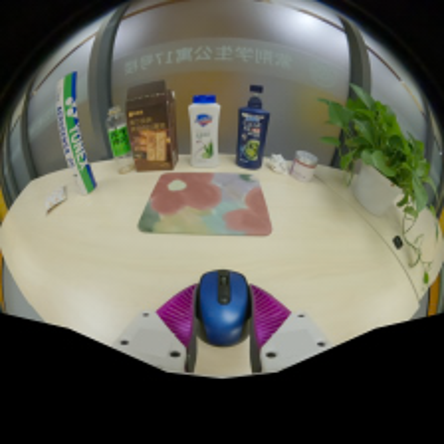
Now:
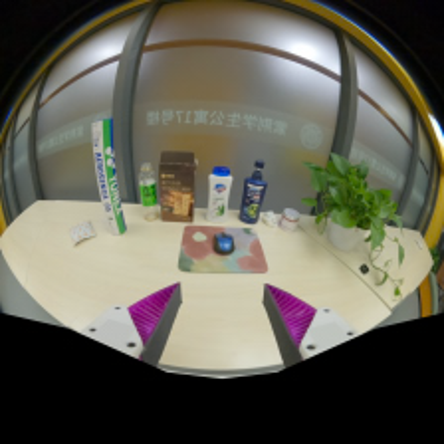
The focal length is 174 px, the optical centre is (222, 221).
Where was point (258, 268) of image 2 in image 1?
[257, 229]
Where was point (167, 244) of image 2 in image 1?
[134, 198]
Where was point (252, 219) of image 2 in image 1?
[253, 161]
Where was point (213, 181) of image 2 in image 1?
[193, 112]
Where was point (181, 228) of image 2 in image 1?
[156, 178]
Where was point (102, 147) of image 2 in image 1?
[62, 99]
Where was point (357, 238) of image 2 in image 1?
[389, 201]
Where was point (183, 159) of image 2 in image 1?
[153, 90]
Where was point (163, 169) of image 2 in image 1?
[130, 106]
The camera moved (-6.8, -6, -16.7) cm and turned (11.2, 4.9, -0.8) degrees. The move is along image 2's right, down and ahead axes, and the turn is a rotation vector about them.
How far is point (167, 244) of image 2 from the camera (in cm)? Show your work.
Same point in image 1: (134, 198)
Lens distortion: too large to triangulate
Estimated depth ~ 52.6 cm
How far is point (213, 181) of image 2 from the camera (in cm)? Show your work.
Same point in image 1: (193, 112)
Lens distortion: too large to triangulate
Estimated depth ~ 55.6 cm
